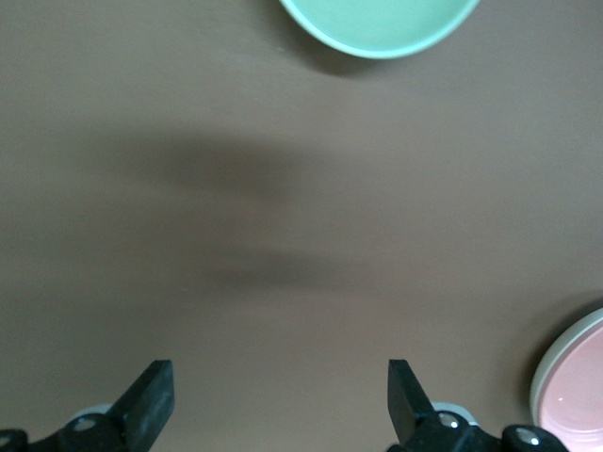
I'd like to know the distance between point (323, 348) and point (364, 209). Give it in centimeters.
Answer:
13 centimetres
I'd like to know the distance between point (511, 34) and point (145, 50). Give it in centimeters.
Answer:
25 centimetres
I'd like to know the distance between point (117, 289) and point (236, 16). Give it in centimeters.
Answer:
21 centimetres
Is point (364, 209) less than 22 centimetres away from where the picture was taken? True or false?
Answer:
false
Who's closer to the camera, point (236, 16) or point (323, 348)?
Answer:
point (236, 16)
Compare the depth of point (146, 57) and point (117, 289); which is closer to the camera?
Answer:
point (146, 57)
